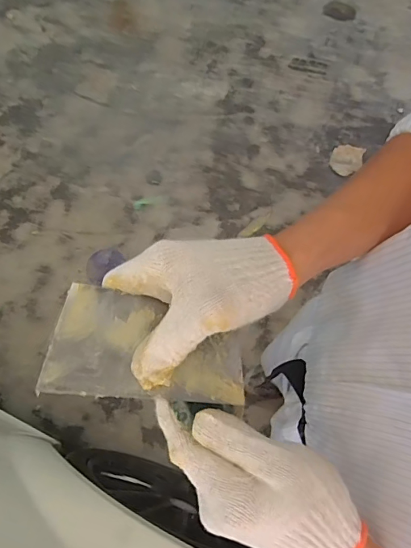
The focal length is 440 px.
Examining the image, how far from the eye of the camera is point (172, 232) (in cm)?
158.2

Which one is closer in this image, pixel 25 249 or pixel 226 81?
pixel 25 249

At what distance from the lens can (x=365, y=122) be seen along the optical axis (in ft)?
5.623

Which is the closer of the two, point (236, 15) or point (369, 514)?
point (369, 514)

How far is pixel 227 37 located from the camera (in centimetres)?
186.7

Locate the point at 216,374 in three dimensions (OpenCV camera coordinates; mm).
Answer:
(8, 73, 317)

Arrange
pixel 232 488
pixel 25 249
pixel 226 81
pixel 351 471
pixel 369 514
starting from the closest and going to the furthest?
pixel 232 488
pixel 369 514
pixel 351 471
pixel 25 249
pixel 226 81

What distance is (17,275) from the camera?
1.543 meters

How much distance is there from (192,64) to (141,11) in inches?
14.43

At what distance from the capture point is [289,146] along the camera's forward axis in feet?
5.527

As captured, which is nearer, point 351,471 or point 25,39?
point 351,471

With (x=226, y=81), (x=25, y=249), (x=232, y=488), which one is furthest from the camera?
(x=226, y=81)

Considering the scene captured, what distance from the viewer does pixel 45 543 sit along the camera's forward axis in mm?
671

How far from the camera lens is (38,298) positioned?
1.525m

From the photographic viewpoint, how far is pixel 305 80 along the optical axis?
5.828 feet

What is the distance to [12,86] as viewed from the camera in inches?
69.59

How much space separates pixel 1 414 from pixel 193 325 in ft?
3.709

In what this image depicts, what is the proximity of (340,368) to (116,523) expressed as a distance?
54.7 cm

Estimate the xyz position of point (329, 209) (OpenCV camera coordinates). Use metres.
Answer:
(0.092, -0.048, 0.327)

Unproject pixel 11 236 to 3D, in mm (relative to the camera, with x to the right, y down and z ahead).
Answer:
(-702, -136, 1585)

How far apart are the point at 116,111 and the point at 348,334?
161.1 cm

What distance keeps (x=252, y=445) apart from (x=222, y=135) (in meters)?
1.561

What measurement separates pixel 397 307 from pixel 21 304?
4.685ft
